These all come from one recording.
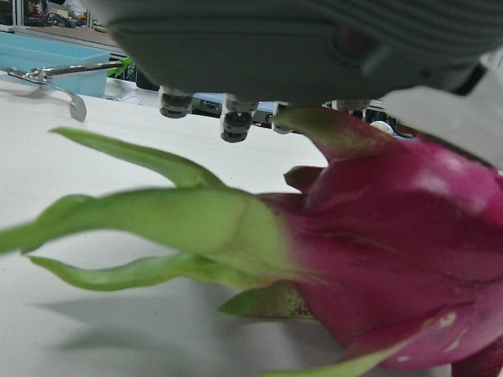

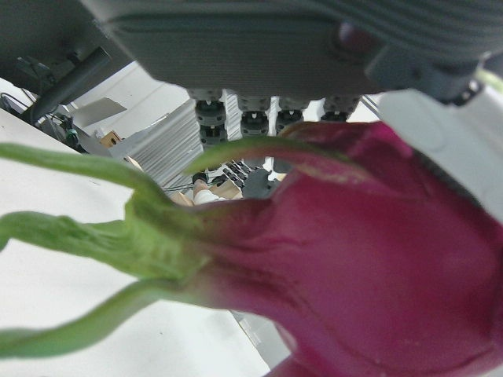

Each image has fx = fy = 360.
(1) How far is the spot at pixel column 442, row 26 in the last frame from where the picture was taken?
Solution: 6.4 cm from the camera.
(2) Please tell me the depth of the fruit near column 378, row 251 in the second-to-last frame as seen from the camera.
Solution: Roughly 10.1 cm from the viewpoint.
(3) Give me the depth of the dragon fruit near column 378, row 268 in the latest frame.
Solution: Maybe 9.6 cm.
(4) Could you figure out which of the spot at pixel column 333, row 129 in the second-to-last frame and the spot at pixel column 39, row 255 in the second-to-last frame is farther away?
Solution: Probably the spot at pixel column 39, row 255 in the second-to-last frame.
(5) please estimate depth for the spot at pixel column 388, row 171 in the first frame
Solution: Roughly 10.0 cm.
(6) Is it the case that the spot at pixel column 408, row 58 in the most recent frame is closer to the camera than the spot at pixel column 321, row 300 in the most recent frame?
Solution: yes
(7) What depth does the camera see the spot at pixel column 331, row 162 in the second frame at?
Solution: Close to 10.4 cm.
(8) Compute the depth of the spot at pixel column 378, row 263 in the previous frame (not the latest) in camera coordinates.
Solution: Roughly 10.3 cm.
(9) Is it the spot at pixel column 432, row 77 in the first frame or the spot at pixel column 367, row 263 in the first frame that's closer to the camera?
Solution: The spot at pixel column 432, row 77 in the first frame sits closer.
